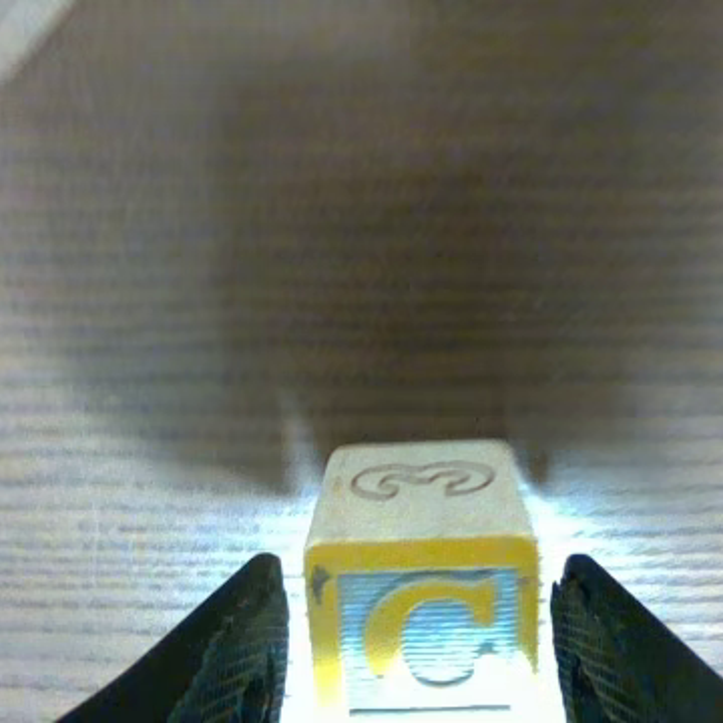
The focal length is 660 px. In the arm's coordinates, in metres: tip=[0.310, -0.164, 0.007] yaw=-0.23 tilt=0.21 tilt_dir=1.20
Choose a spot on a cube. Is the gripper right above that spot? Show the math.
Cube: at (420, 569)
Going straight down, the gripper lands at: (408, 592)
Offset right in the image ≈ 0.001 m
Offset up in the image ≈ 0.013 m
Image right, in the arm's axes = (cos(yaw), sin(yaw)) = (cos(-0.23), sin(-0.23)) = (0.974, -0.228)
Image up, in the arm's axes = (-sin(yaw), cos(yaw)) = (0.228, 0.974)
Move = offset right × image right + offset up × image up = 0.001 × (0.974, -0.228) + 0.013 × (0.228, 0.974) = (0.004, 0.012) m
Goal = tip + move = (0.310, -0.164) + (0.004, 0.012) = (0.314, -0.152) m
Distance to move = √(0.004² + 0.012²) = 0.013 m
Lined up (within 0.02 m)? 0.013 < 0.02, so yes
